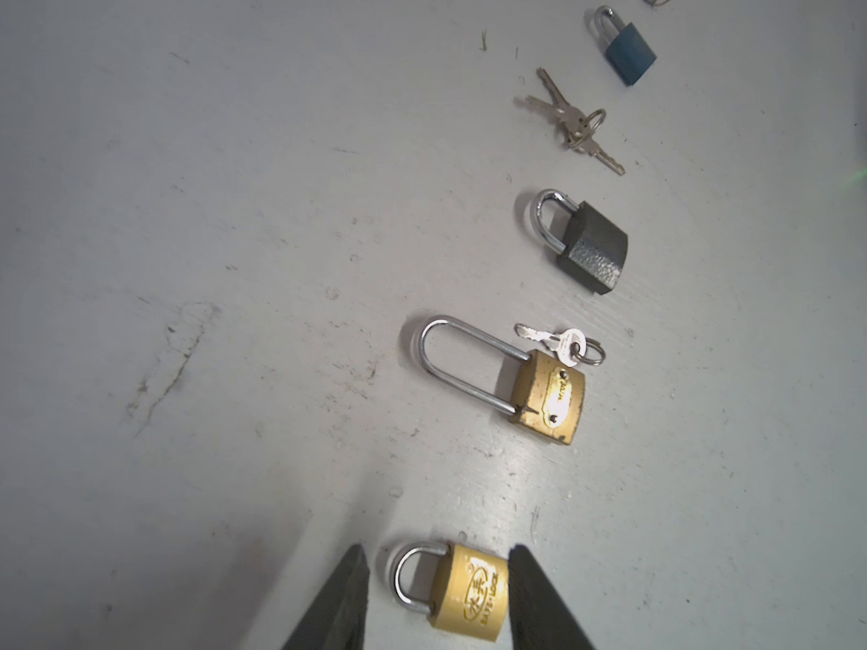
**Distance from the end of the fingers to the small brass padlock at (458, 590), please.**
approximately 3.5 cm

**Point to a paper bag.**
paper bag not visible

